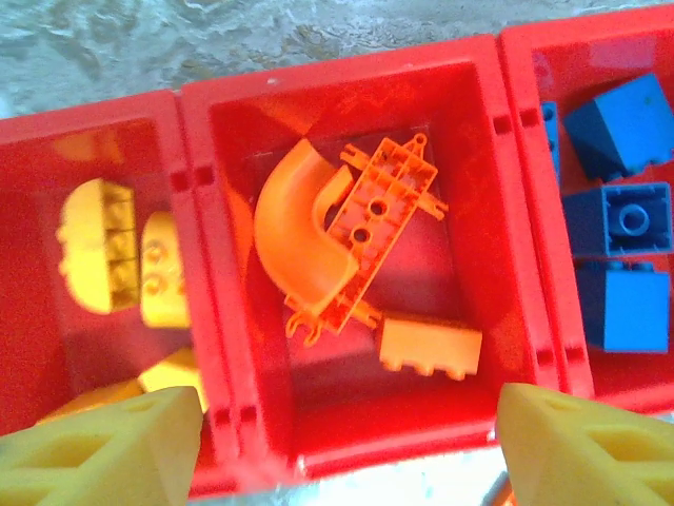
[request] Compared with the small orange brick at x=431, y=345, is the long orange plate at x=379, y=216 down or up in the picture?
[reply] up
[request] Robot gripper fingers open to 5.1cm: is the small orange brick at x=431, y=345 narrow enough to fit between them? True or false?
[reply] true
